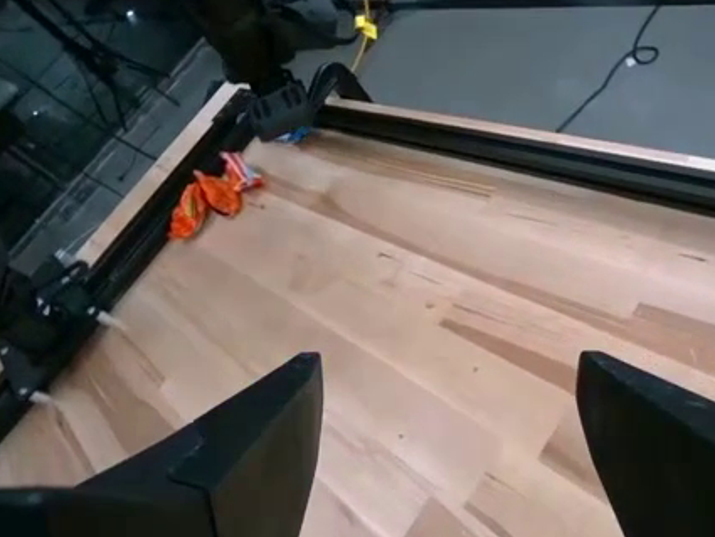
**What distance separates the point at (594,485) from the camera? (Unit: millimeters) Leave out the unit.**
278

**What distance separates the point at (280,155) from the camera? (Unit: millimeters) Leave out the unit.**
648

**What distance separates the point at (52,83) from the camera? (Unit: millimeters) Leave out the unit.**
3297

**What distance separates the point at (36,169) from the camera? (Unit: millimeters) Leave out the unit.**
3303

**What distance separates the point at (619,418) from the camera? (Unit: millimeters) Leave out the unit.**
84

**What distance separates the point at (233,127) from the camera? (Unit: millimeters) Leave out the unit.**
721

